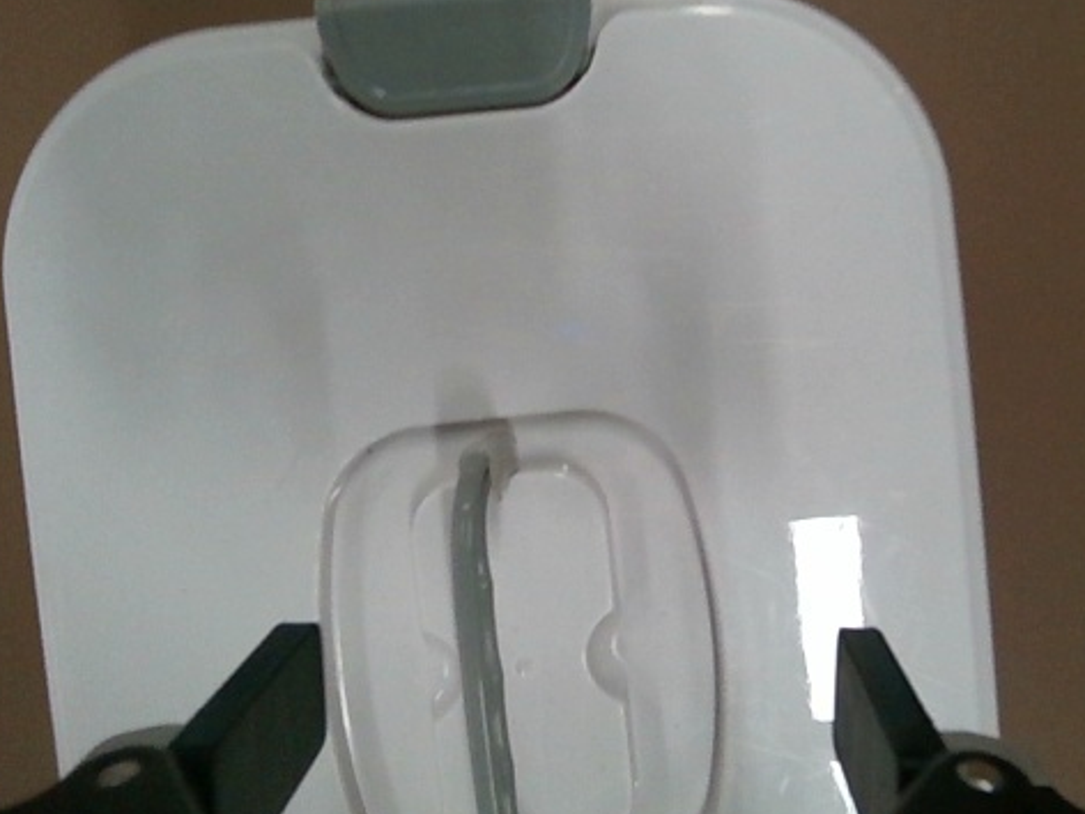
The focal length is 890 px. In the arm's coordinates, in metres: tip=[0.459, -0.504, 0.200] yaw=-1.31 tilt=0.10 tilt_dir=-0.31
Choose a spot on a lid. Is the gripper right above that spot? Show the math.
Lid: pixel (656, 295)
Going straight down, the gripper lands at: (581, 589)
Gap right in the image ≈ 0.021 m
Gap up in the image ≈ 0.073 m
Image right, in the arm's axes = (cos(yaw), sin(yaw)) = (cos(-1.31), sin(-1.31)) = (0.258, -0.966)
Image up, in the arm's axes = (-sin(yaw), cos(yaw)) = (0.966, 0.258)
Move = gap right * image right + gap up * image up = 0.021 * (0.258, -0.966) + 0.073 * (0.966, 0.258) = (0.076, -0.001) m
Target = tip + move = (0.459, -0.504) + (0.076, -0.001) = (0.535, -0.505) m
Distance to move = sqrt(0.076^2 + (-0.001)^2) = 0.076 m
Lined up (within 0.02 m)? 0.076 >= 0.02, so no
